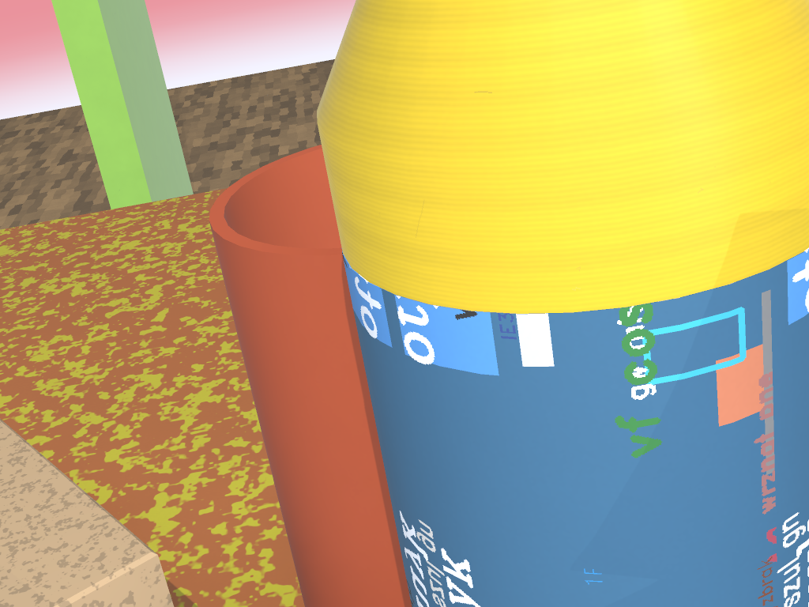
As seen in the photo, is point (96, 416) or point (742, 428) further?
point (96, 416)

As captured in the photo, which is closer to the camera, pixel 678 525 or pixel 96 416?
pixel 678 525

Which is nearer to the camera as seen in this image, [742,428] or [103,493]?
[742,428]

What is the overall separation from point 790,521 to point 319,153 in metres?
0.14

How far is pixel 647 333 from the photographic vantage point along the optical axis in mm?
127

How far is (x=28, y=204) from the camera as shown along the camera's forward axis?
10.974 feet

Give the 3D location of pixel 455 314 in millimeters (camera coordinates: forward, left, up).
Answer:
(132, -6, -1)

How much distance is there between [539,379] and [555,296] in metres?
0.01

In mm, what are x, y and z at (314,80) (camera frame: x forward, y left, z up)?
(4236, 344, 848)

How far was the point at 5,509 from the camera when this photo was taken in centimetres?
24.4

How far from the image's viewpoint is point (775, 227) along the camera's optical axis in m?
0.13

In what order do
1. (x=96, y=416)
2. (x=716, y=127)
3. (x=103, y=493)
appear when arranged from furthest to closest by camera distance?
(x=96, y=416)
(x=103, y=493)
(x=716, y=127)

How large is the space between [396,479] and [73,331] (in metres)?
0.30

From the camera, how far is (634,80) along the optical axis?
11.8 centimetres

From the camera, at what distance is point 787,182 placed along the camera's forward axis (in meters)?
0.13

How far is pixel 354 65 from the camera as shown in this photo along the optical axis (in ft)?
0.45

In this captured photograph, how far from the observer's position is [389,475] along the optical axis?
16.5 centimetres

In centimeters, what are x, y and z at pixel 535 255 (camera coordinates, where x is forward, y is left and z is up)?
(12.4, -1.5, 0.5)

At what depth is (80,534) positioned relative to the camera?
0.757ft

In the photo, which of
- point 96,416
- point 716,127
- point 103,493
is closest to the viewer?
point 716,127

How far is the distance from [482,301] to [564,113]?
0.02 metres

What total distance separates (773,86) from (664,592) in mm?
64

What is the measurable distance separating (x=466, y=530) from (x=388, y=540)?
0.241ft
